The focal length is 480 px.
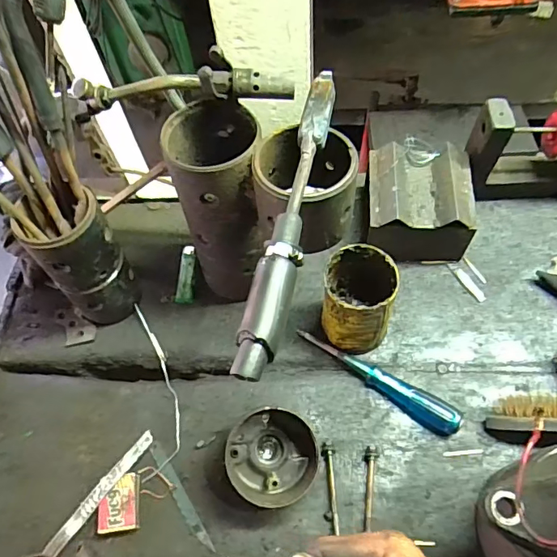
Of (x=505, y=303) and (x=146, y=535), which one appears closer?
(x=146, y=535)

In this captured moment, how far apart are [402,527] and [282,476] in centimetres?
12.6

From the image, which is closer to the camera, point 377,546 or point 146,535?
point 377,546

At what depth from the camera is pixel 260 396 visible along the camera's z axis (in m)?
0.540

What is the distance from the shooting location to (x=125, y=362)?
585mm

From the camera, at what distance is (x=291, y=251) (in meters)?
0.343

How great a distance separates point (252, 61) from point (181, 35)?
4.500 ft

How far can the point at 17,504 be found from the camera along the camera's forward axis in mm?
515

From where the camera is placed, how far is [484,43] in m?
2.018

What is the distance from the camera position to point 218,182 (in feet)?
1.371

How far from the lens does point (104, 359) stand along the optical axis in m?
0.582

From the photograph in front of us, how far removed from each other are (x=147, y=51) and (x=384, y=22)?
1.878 m

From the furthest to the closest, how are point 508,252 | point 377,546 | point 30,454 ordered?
point 508,252
point 30,454
point 377,546

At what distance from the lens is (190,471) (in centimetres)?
51.7

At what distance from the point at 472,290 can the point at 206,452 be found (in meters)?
0.365

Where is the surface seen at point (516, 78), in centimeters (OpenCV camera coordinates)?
(98.4, -82.4, 199.7)

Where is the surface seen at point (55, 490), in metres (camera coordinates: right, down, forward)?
(-0.239, 0.227, 0.518)

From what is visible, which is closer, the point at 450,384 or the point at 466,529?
the point at 466,529

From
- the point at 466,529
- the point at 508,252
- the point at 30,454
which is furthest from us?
the point at 508,252

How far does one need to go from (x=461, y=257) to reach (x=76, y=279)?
0.455 metres

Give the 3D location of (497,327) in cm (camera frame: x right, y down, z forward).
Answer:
(25.5, 5.7, 56.2)

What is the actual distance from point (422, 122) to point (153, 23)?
4.170 feet

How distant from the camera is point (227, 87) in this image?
42.9 cm
